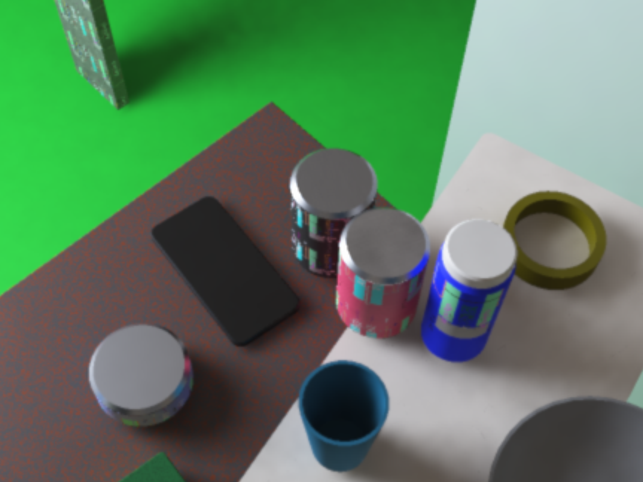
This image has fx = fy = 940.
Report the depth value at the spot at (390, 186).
2.06 metres
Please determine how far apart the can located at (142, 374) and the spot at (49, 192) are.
1.35 metres
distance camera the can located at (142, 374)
0.78 metres
